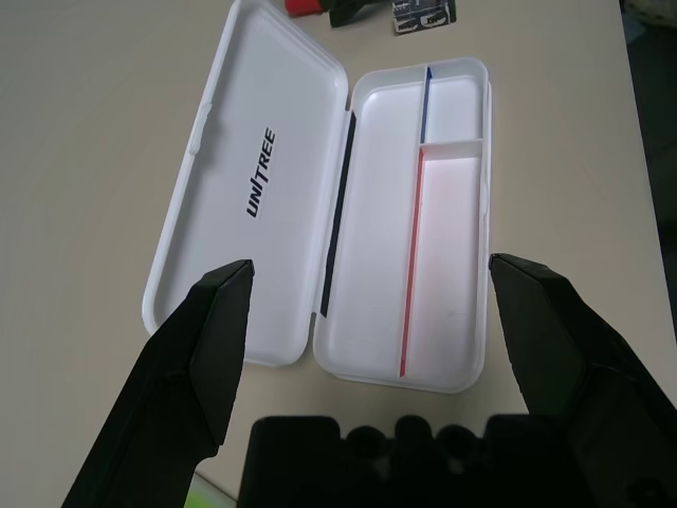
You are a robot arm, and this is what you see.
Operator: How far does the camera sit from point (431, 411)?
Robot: 20.3 cm
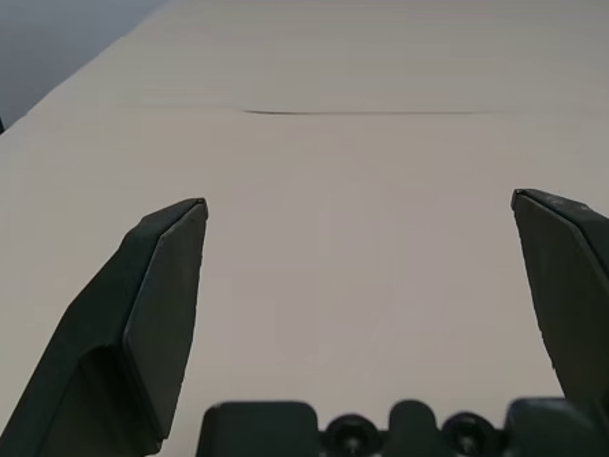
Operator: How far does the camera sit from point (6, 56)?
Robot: 96.5 cm
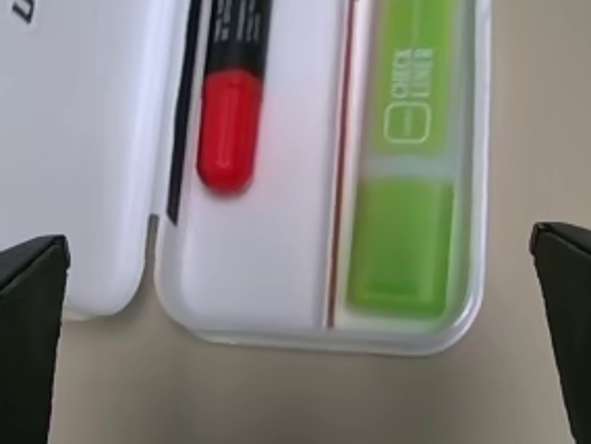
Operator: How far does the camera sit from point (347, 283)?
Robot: 22.3 cm
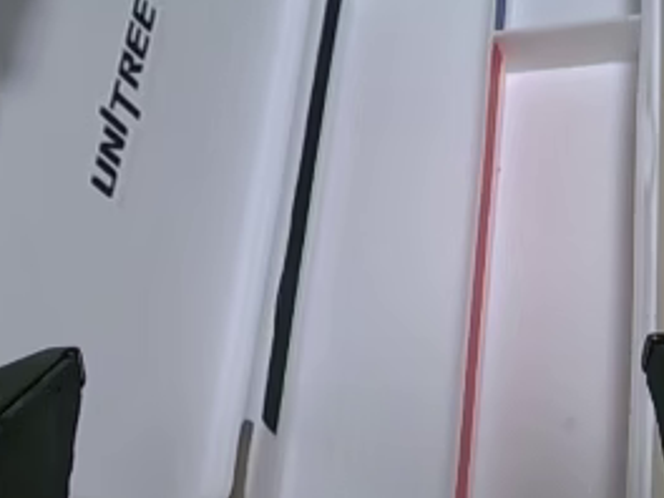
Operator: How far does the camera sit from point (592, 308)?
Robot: 23.0 cm
